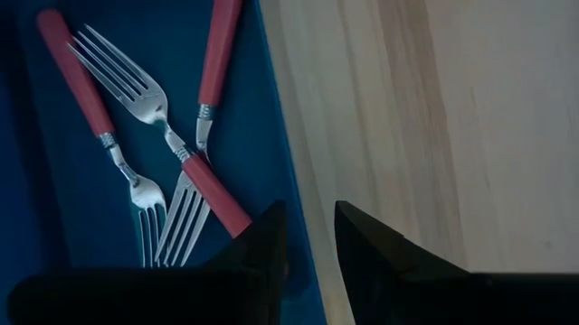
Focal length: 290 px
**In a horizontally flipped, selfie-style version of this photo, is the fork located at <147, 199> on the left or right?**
right

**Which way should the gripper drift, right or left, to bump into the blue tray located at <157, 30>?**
left

